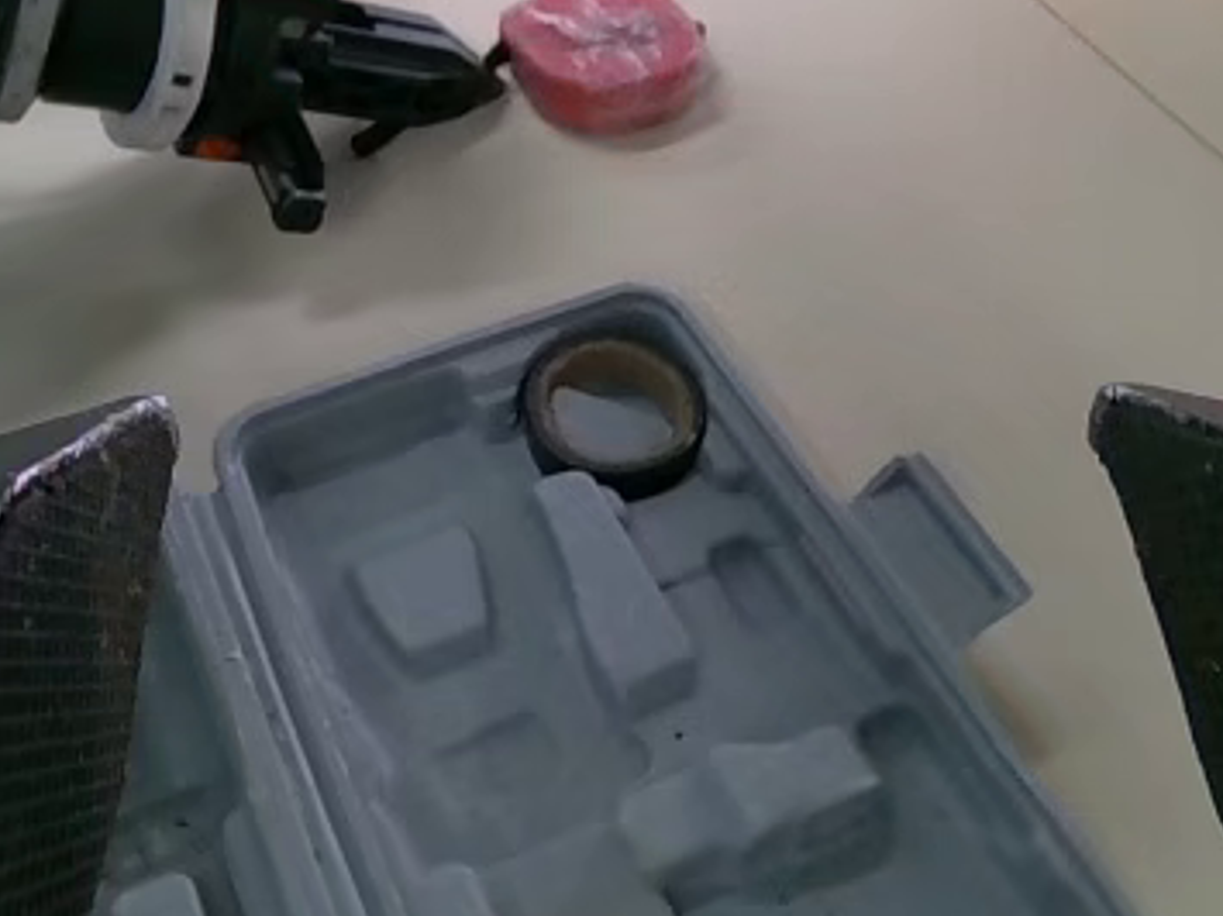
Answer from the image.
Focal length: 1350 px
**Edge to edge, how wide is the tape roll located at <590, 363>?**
Roughly 4.5 centimeters

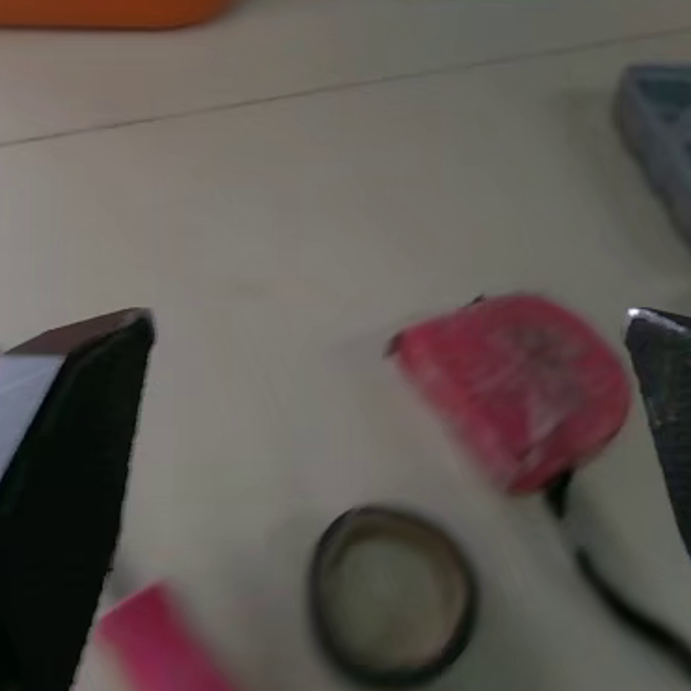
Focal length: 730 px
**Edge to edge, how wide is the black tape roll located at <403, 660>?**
Roughly 4.1 centimeters

